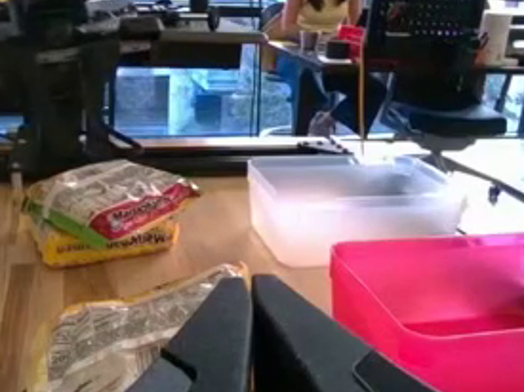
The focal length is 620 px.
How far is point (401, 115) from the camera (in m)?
2.835
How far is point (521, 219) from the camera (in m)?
2.935
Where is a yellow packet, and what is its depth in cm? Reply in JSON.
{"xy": [63, 250], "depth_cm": 53.3}
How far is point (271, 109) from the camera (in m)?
3.495
